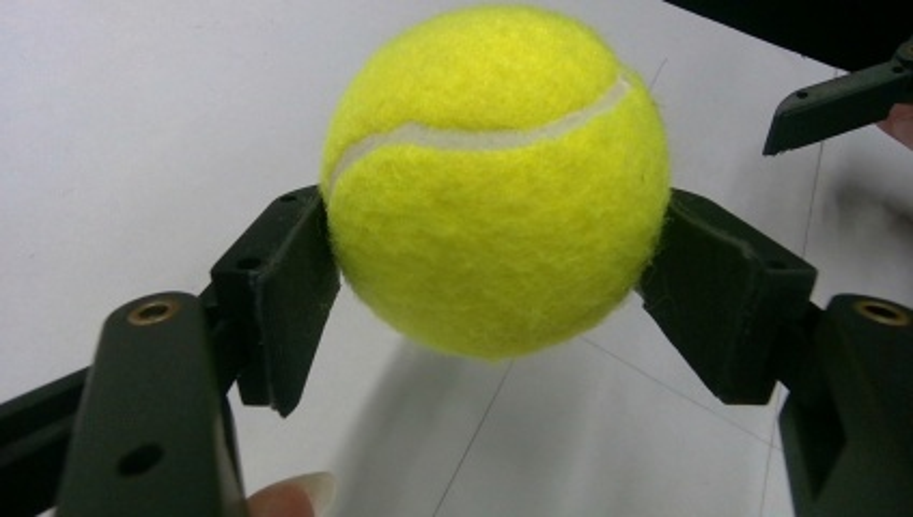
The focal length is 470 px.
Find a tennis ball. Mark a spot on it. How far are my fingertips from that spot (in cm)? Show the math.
Where the fingertips would meet: pixel (476, 238), depth ≈ 10.8 cm
Tennis ball: pixel (496, 177), depth ≈ 5.8 cm
Forward = object depth - fingertip depth = 5.8 - 10.8 = -5.0 cm
Right of the fingertips ≈ 0.0 cm
Down from the fingertips ≈ -0.5 cm
Total distance = √(forward² + right² + down²) = √((-5.0)² + 0.0² + (-0.5)²) = 5.0 cm
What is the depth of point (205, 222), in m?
0.177
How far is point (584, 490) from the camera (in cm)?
14.8
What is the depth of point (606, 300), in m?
0.073
